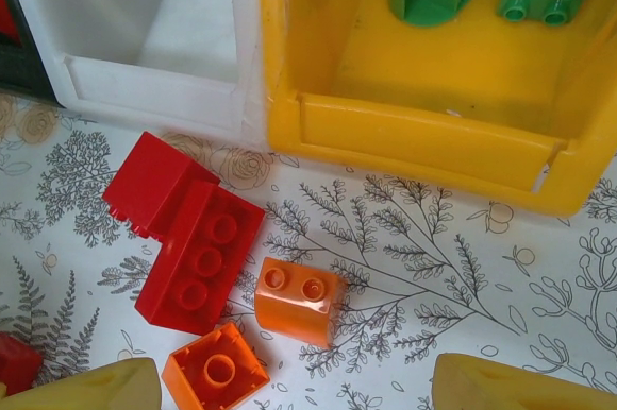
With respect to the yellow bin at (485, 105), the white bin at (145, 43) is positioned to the left in the frame.
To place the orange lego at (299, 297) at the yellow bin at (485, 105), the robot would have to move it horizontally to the right in the image.
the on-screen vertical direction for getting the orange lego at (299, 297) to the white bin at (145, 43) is up
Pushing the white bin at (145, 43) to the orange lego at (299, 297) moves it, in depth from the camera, closer
